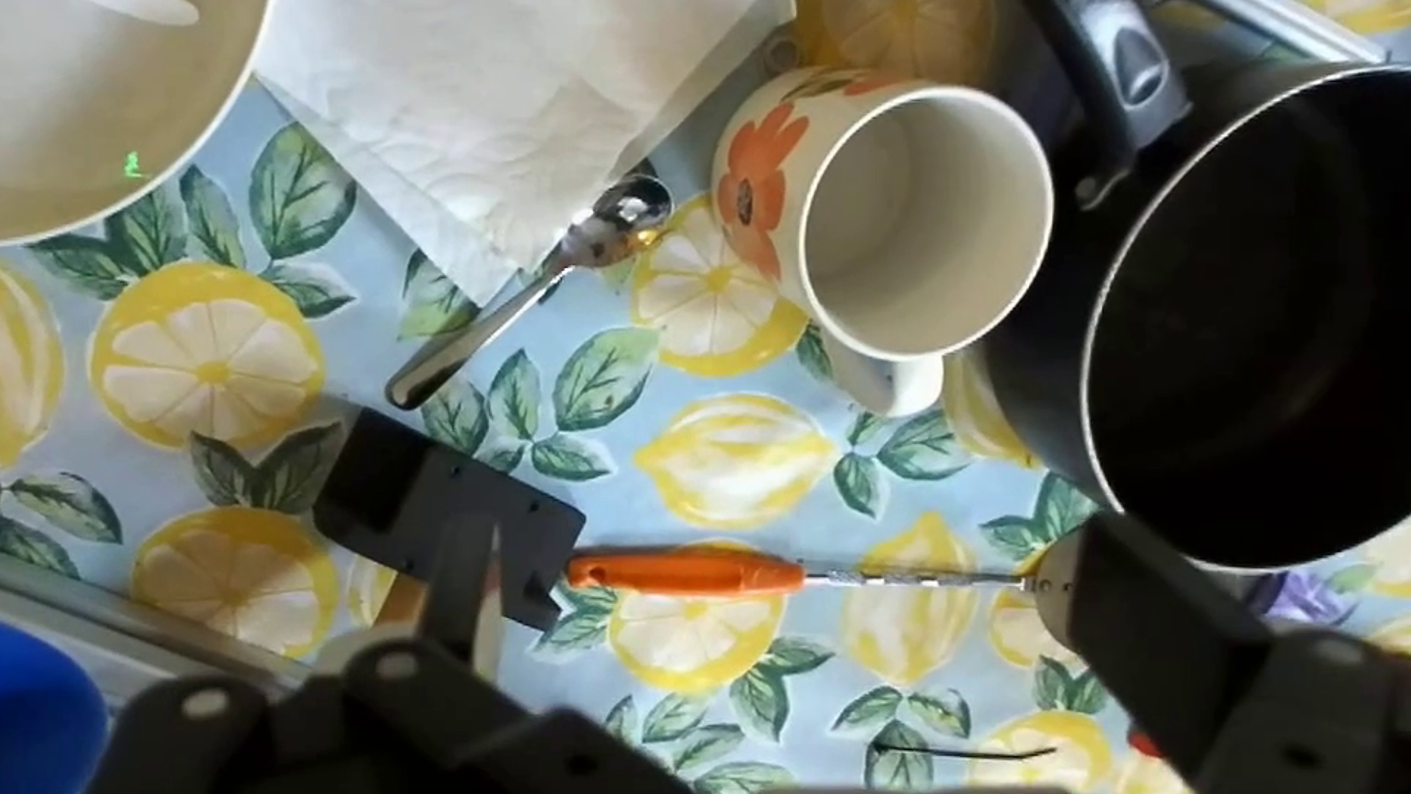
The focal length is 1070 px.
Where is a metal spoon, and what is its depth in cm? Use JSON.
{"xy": [627, 214], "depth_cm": 37.9}
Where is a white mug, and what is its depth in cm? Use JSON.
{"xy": [881, 170], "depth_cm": 40.2}
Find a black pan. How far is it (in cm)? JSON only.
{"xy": [1252, 353], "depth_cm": 46.9}
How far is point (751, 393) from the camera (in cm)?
44.2
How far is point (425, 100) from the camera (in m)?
0.37
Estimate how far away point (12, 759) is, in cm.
36.0
